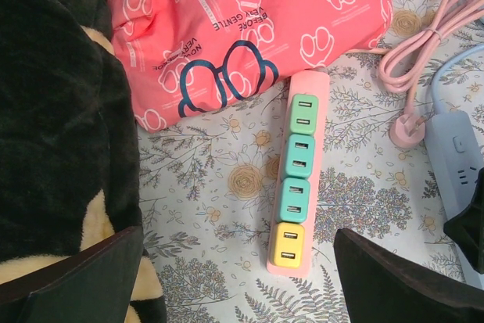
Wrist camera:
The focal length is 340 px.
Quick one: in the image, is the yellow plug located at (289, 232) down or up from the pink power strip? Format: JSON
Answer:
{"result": "down"}
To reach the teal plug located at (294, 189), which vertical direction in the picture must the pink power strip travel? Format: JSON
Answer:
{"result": "down"}
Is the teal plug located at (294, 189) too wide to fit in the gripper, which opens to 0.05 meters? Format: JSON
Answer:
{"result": false}
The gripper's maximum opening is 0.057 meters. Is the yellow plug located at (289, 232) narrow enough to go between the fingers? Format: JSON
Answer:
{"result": true}
